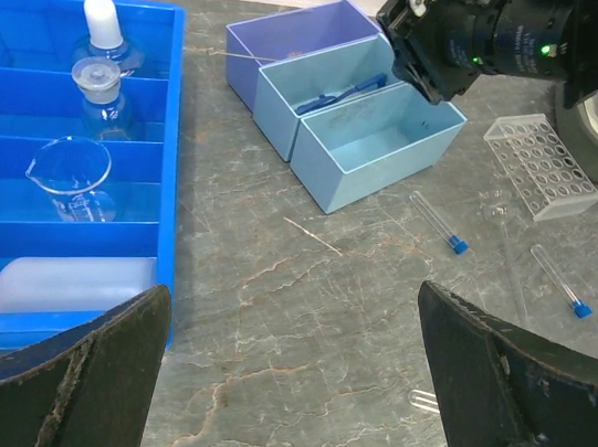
(1) Were the white squeeze bottle at <33, 284> dragged directly away from the gripper, would it drift left or right in this view?
Solution: Left.
(2) Which gripper side, right or left, should face the white squeeze bottle at <33, 284> for a sideways push, as the camera sees it?
Solution: Left.
